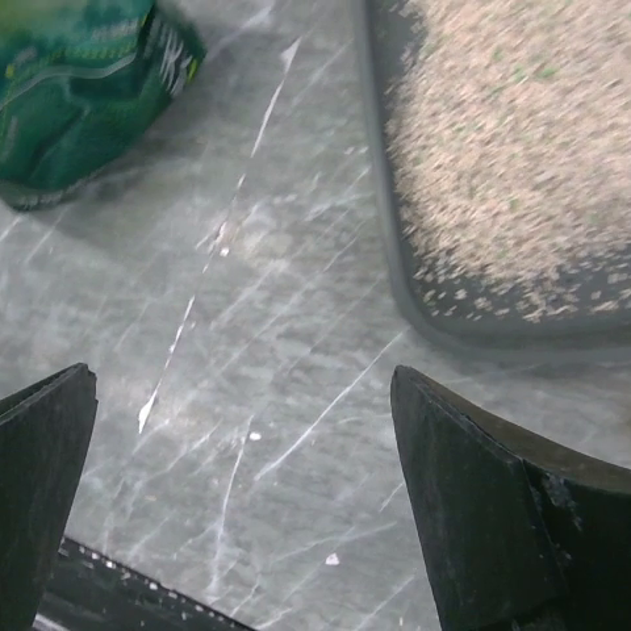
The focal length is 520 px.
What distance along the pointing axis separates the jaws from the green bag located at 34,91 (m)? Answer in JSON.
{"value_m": 0.22}
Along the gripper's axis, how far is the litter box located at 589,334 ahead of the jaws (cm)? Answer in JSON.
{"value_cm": 14}
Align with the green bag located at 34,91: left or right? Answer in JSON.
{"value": "left"}
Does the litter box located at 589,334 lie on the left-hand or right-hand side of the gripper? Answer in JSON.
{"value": "right"}
